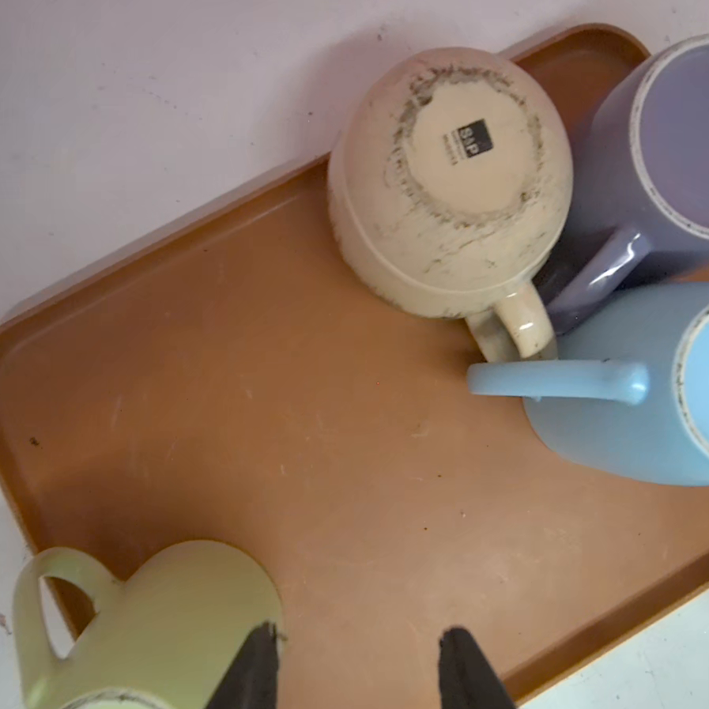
The base-up cream stoneware mug at pixel <451, 154> width? Spell it out. nine centimetres
I want to know how far the lilac ceramic mug at pixel <699, 144> is from the tray at pixel <214, 394>. Spell it out. twenty-three centimetres
What's the z-distance of the lilac ceramic mug at pixel <699, 144> from the camera? Spell it out. twenty centimetres
